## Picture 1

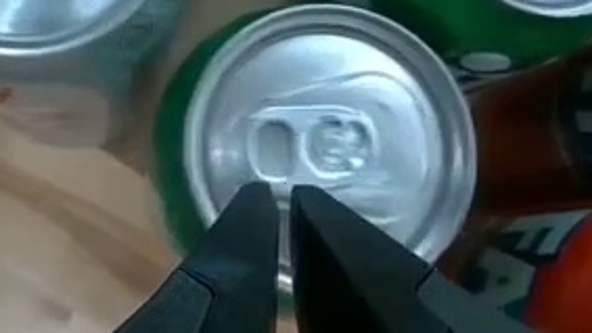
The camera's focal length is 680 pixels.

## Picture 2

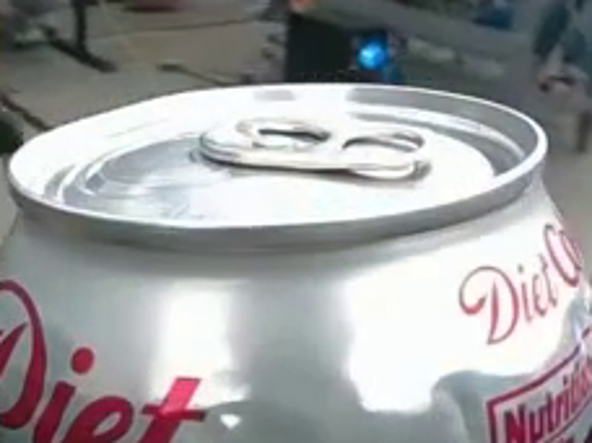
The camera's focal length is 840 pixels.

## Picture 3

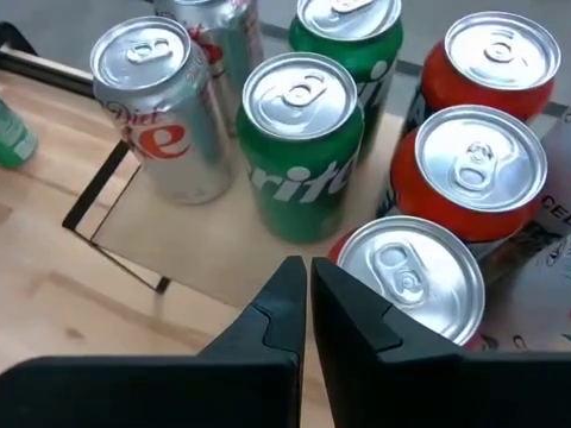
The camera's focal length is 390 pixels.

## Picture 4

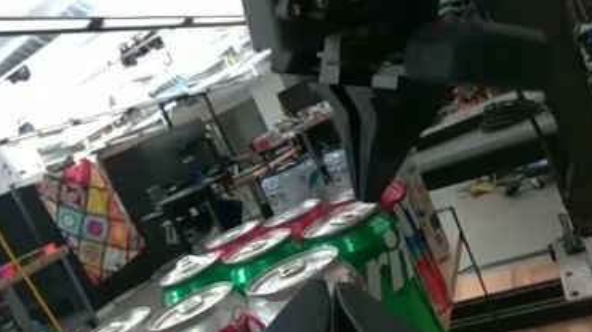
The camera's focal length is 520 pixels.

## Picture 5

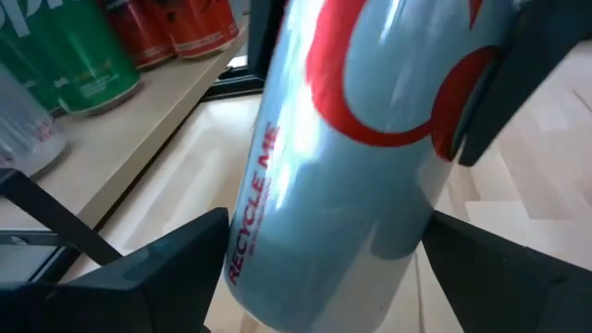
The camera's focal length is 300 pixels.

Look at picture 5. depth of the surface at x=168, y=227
Its depth is about 13.2 in.
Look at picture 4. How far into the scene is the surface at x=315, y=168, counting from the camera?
19.1 in or so.
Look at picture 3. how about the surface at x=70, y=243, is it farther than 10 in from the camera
Yes.
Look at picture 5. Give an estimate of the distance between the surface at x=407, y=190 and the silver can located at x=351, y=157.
Around 0.7 in.
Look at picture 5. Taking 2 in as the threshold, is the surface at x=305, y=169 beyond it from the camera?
Yes.
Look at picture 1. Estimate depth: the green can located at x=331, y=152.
Close to 5.1 in.
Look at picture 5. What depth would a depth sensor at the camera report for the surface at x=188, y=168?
I'd say 16.2 in.
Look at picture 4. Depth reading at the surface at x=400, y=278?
Estimated at 12.6 in.
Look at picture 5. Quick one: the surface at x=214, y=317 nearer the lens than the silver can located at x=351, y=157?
No.
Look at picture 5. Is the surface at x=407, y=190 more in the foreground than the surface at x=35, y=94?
Yes.
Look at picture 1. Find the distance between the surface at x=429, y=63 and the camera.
Estimated at 5.3 in.
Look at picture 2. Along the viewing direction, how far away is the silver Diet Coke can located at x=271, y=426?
2.7 in or so.
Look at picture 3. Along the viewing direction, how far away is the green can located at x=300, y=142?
Approximately 6.9 in.
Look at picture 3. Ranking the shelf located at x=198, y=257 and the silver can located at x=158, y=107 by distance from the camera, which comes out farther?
The shelf, it's more distant.
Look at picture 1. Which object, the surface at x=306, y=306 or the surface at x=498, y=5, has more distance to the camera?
The surface at x=498, y=5 sits farther back.
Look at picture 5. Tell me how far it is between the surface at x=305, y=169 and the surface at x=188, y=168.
Around 14.6 in, point to point.
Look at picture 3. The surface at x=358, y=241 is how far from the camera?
I'd estimate 6.0 in.
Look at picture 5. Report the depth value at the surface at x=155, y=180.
16.2 in or so.
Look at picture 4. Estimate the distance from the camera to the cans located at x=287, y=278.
That's 10.3 in.
